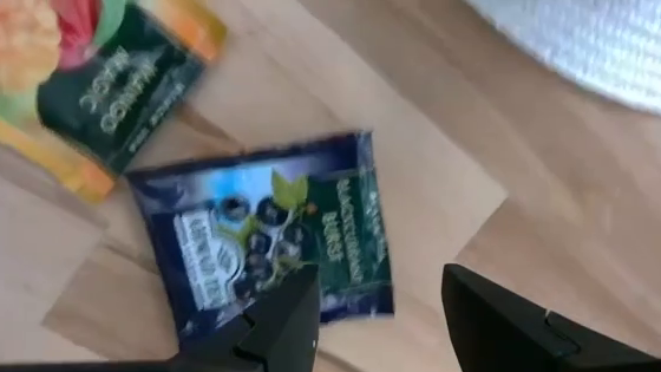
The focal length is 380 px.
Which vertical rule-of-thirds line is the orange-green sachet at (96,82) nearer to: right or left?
left
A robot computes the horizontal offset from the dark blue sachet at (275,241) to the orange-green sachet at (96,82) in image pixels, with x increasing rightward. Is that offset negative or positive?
negative
